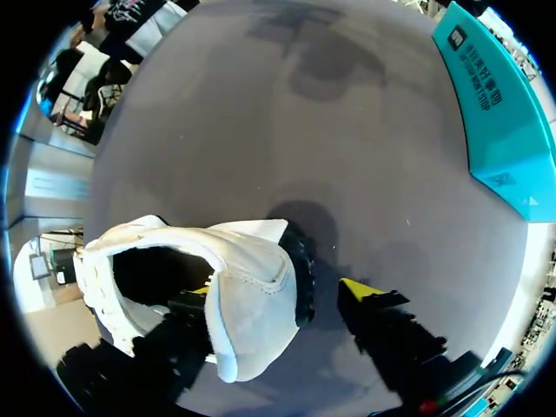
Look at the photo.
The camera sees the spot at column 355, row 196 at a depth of 159mm.
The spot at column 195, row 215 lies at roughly 170mm from the camera.
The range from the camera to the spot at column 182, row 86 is 180mm.
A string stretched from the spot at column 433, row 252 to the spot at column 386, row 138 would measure 132mm.
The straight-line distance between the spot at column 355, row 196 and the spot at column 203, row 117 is 187mm.
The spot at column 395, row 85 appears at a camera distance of 158mm.
